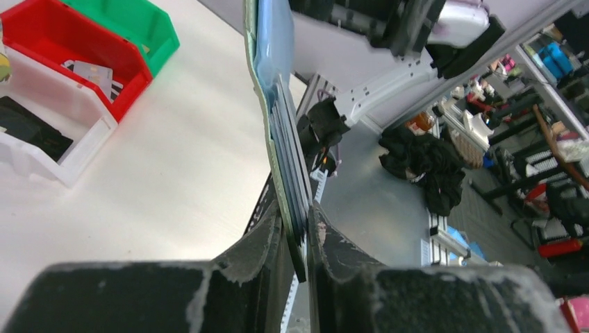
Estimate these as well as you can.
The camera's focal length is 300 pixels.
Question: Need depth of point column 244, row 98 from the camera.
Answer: 69.0 centimeters

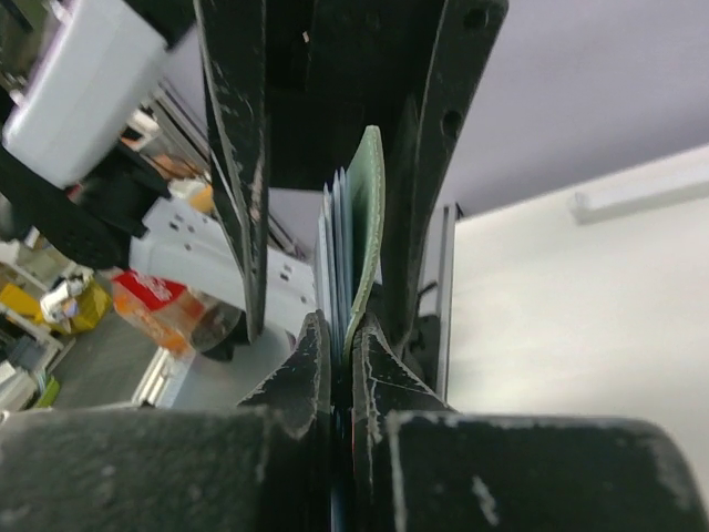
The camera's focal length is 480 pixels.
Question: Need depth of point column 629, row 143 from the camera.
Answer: 60.5 centimeters

